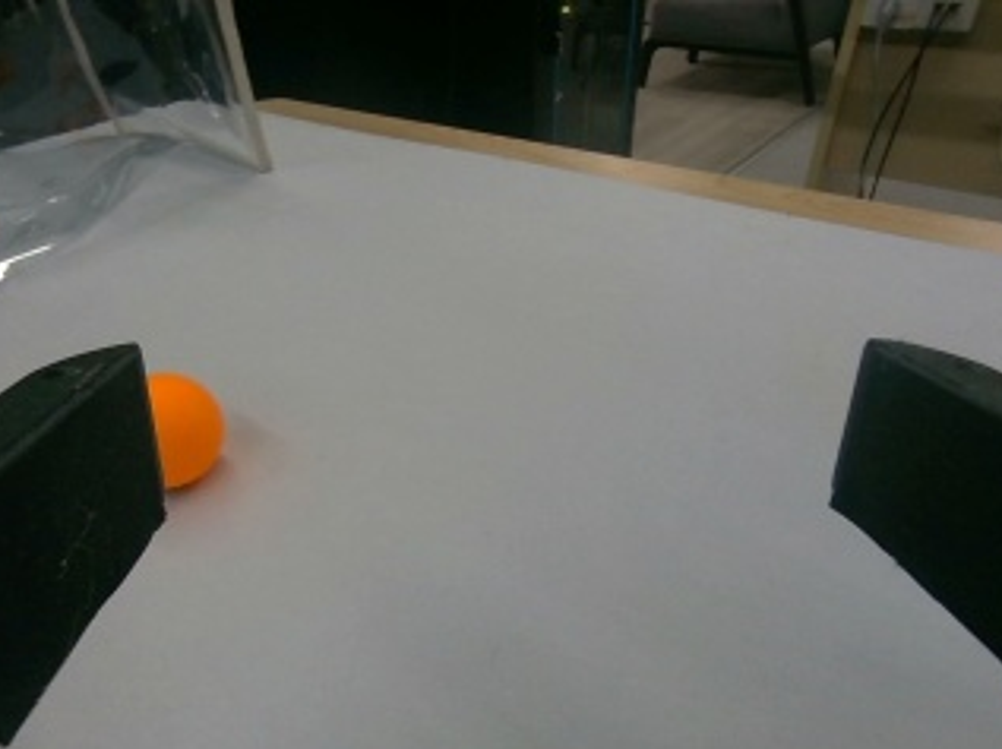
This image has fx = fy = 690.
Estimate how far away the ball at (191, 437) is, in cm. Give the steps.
True span ~ 3.8 cm
Edges: (181, 375), (199, 481)
Apparent span = sqrt((199 - 181)**2 + (481 - 375)**2) = 108 px
Depth = focal length * true span / apparent span = 690 * 3.8 / 108 = 24.3 cm
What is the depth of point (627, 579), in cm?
20.4
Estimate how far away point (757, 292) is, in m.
0.333
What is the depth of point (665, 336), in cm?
30.7
